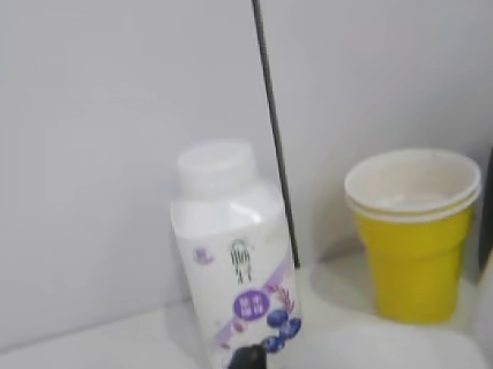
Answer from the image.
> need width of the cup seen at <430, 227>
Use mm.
57 mm
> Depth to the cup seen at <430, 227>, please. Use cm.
28.9 cm
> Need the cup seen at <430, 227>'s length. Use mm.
103 mm
